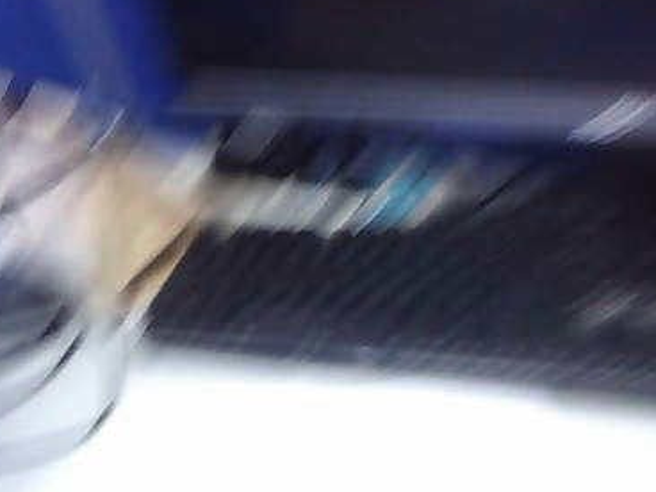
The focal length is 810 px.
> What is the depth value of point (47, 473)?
488mm
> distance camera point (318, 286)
527mm
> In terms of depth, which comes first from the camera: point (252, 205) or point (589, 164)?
point (589, 164)
